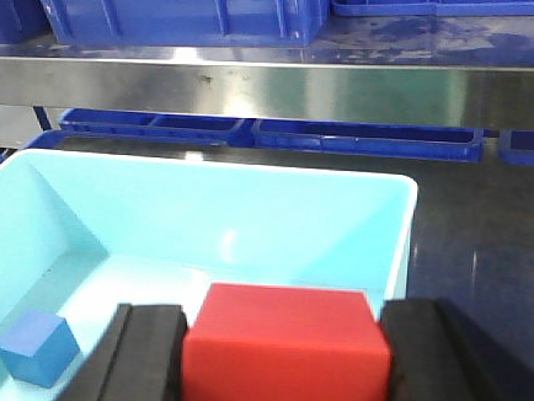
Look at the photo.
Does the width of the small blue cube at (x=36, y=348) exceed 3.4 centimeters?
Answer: yes
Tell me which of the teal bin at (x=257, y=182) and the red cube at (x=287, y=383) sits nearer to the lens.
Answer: It's the red cube.
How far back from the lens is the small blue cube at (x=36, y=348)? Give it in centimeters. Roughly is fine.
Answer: About 40 centimeters.
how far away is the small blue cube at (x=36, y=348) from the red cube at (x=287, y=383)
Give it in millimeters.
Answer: Roughly 354 millimeters in a straight line.
